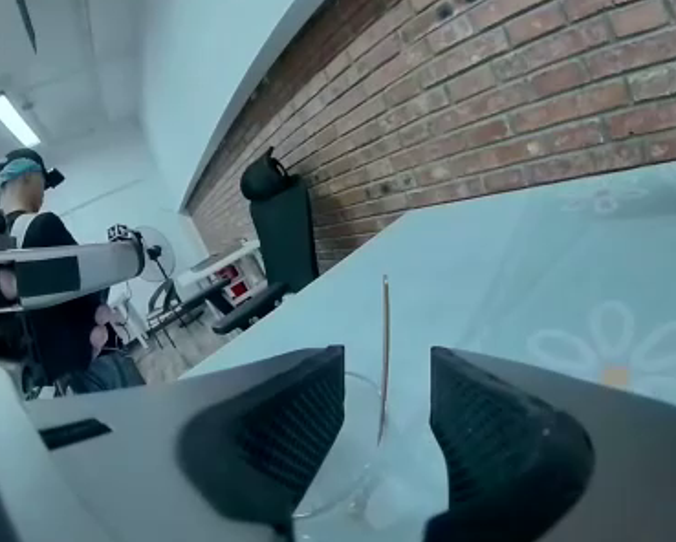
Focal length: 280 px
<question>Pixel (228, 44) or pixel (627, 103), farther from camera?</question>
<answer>Pixel (228, 44)</answer>
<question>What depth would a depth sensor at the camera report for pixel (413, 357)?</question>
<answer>0.288 m</answer>
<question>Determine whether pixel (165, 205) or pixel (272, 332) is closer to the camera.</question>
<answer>Pixel (272, 332)</answer>
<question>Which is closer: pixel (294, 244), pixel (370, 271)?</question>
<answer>Pixel (370, 271)</answer>
